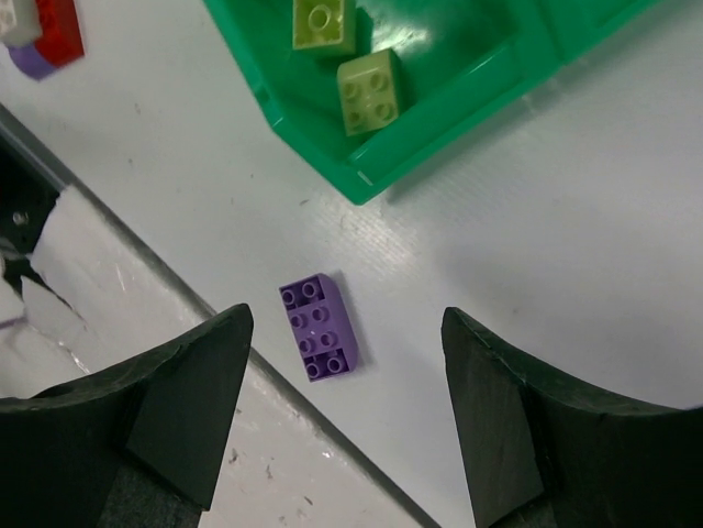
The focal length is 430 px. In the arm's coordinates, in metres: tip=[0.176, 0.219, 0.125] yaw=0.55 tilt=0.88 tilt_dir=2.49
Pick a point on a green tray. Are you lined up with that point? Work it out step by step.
Green tray: pixel (484, 59)
Where the gripper would land if lowered straight down: (433, 278)
Gap right in the picture ≈ 0.034 m
Gap up in the picture ≈ 0.106 m
Picture right, in the arm's axes = (cos(yaw), sin(yaw)) = (cos(0.55), sin(0.55)) = (0.853, 0.523)
Picture up, in the arm's axes = (-sin(yaw), cos(yaw)) = (-0.523, 0.853)
Move = gap right × picture right + gap up × picture up = 0.034 × (0.853, 0.523) + 0.106 × (-0.523, 0.853) = (-0.026, 0.108) m
New position = tip + move = (0.176, 0.219) + (-0.026, 0.108) = (0.150, 0.327) m
Distance to move = √((-0.026)² + 0.108²) = 0.111 m
Lined up (within 0.02 m)? 0.111 ≥ 0.02, so no
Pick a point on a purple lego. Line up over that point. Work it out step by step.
Purple lego: pixel (319, 318)
Where the gripper would land if lowered straight down: (433, 278)
Gap right in the picture ≈ -0.067 m
Gap up in the picture ≈ -0.026 m
Picture right, in the arm's axes = (cos(yaw), sin(yaw)) = (cos(0.55), sin(0.55)) = (0.853, 0.523)
Picture up, in the arm's axes = (-sin(yaw), cos(yaw)) = (-0.523, 0.853)
Move = gap right × picture right + gap up × picture up = -0.067 × (0.853, 0.523) + (-0.026) × (-0.523, 0.853) = (-0.044, -0.057) m
New position = tip + move = (0.176, 0.219) + (-0.044, -0.057) = (0.132, 0.162) m
Distance to move = √((-0.044)² + (-0.057)²) = 0.072 m
Lined up before moving (within 0.02 m)? 0.072 ≥ 0.02, so no
